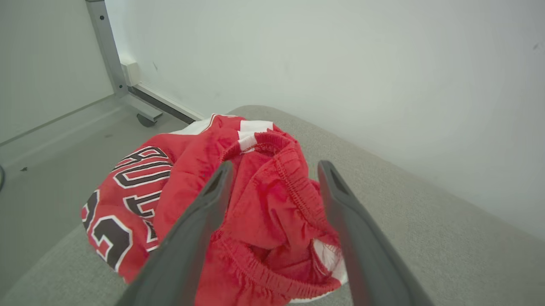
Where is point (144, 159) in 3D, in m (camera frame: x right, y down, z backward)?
(-0.143, -0.005, -0.228)

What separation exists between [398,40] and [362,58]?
75mm

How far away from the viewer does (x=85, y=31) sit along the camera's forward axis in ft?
2.05

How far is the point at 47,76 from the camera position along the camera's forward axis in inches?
23.45

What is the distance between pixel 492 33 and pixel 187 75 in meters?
0.77

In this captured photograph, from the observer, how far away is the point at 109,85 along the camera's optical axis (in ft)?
2.54

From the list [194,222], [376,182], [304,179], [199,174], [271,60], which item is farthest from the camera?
[271,60]

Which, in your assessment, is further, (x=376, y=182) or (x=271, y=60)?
(x=271, y=60)

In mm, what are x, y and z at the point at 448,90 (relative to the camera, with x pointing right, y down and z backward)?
(374, -155, -427)

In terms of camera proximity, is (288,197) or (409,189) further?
(409,189)

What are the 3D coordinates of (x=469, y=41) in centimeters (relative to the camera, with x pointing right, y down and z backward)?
(37.6, -23.4, -37.4)

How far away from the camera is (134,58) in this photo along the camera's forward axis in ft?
2.45

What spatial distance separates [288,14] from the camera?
477 millimetres

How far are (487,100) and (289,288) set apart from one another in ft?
1.80

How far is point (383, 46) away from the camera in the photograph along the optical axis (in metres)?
0.44

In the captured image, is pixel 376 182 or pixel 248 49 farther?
pixel 248 49

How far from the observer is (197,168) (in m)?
0.19

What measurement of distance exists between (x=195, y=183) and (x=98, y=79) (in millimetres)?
857

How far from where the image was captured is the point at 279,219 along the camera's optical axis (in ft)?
0.51

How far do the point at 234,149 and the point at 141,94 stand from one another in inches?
33.77

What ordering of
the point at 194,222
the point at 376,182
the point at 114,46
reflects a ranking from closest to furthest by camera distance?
the point at 194,222, the point at 376,182, the point at 114,46

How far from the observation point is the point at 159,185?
0.21 meters

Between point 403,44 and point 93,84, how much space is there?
970 millimetres
